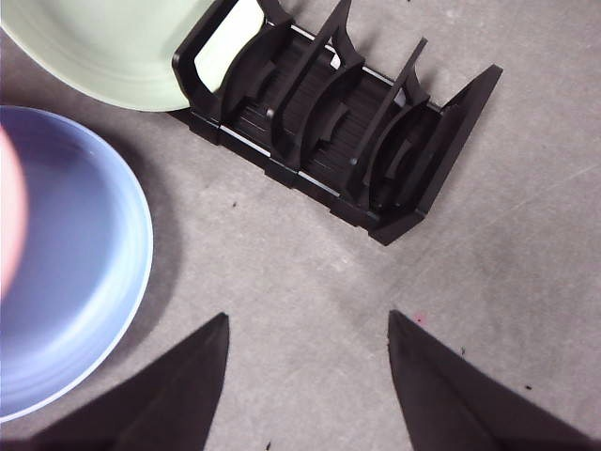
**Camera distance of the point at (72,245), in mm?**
287

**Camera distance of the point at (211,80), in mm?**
317

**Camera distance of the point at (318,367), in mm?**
290

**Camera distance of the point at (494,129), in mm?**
352

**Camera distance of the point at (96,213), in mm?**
293

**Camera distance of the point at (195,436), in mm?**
96

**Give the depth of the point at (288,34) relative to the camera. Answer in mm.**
332

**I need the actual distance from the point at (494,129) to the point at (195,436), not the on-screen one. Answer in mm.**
337

